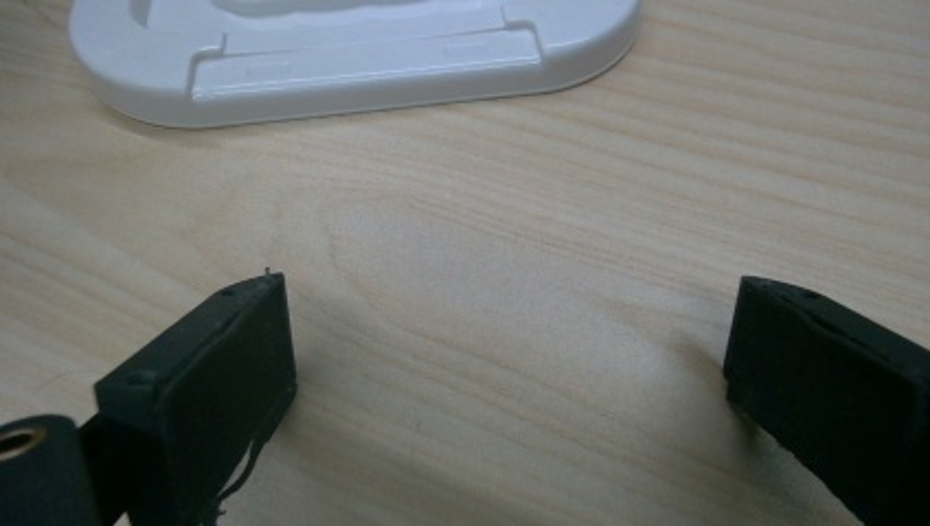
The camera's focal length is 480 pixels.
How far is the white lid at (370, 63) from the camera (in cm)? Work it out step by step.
True size ≈ 14.4 cm
Edges: (84, 63), (615, 63)
Size in pixels = 615 − 84 = 531 px
Distance from the camera = focal length × true size / size in pixels = 480 × 14.4 / 531 = 13.0 cm
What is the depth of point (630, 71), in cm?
14.0
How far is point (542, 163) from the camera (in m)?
0.12
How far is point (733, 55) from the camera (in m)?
0.14
